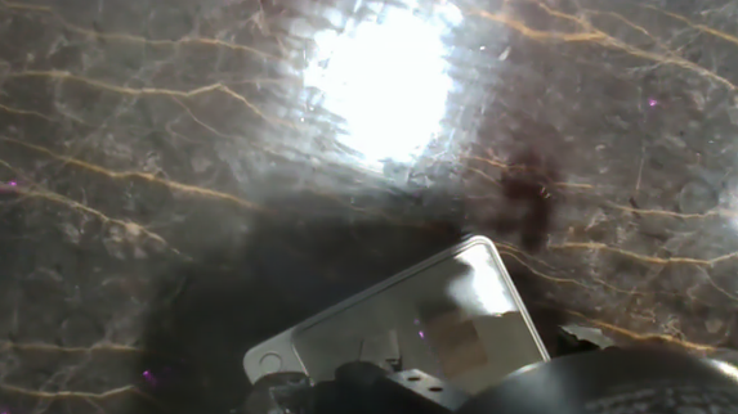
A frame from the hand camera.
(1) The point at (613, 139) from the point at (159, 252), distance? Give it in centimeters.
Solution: 21.7
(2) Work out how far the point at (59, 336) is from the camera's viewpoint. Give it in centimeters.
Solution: 27.1
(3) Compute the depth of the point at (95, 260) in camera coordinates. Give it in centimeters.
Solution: 26.8
